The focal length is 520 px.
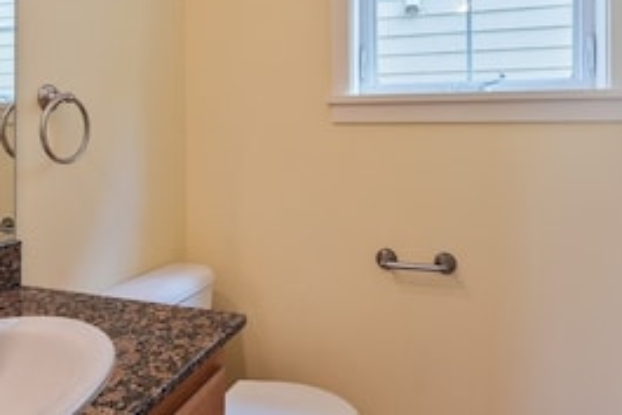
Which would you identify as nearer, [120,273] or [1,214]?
[1,214]

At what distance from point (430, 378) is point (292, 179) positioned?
0.73 metres

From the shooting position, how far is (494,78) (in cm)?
155

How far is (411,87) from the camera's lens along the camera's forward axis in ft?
5.34

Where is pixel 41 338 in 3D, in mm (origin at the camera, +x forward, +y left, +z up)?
(879, 451, -205)

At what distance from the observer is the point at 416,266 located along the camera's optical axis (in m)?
1.59

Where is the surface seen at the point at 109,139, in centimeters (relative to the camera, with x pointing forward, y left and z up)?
(142, 57, 21)

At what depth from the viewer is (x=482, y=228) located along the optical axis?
1.55 metres

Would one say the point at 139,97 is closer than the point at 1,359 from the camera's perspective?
No

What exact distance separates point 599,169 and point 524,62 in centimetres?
37

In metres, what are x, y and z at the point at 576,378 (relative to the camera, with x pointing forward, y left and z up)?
(1.56, -0.71, -0.44)

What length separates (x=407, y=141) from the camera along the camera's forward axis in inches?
61.6

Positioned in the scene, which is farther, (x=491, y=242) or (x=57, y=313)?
(x=491, y=242)

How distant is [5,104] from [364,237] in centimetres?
106

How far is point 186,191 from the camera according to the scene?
1.82 meters

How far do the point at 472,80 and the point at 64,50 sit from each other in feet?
3.82

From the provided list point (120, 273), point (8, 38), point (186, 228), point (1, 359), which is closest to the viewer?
point (1, 359)

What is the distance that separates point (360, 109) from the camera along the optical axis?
158cm

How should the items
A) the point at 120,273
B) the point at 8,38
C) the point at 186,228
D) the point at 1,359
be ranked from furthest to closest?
the point at 186,228 > the point at 120,273 > the point at 8,38 > the point at 1,359

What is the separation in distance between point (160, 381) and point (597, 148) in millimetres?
1251

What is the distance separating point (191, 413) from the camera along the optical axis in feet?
2.83

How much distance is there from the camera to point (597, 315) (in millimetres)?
1513

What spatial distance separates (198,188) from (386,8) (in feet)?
2.89
